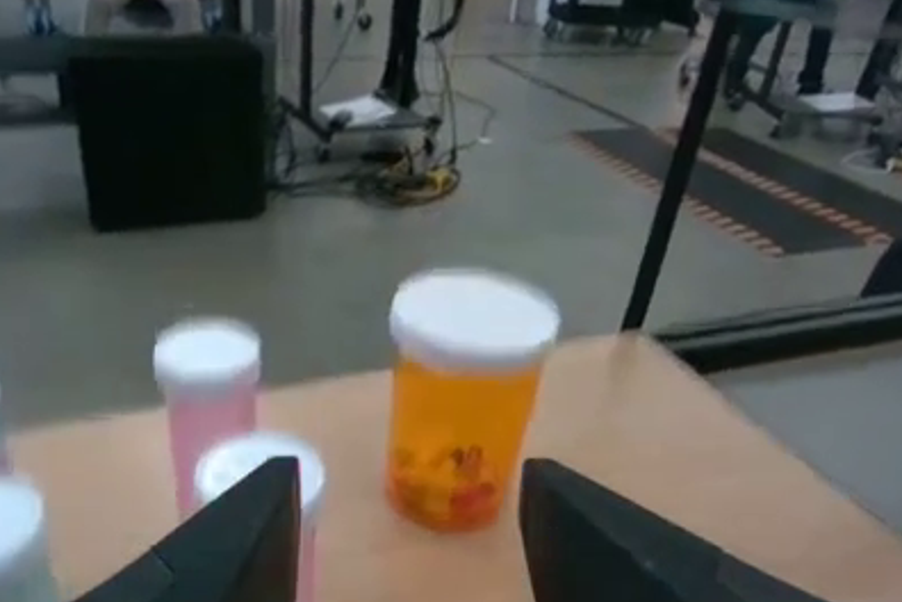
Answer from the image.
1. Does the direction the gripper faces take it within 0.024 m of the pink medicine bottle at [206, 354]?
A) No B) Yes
A) No
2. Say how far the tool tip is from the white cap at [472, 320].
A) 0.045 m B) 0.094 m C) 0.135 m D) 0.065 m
B) 0.094 m
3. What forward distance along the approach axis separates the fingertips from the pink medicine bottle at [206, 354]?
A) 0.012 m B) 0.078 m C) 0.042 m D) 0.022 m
B) 0.078 m
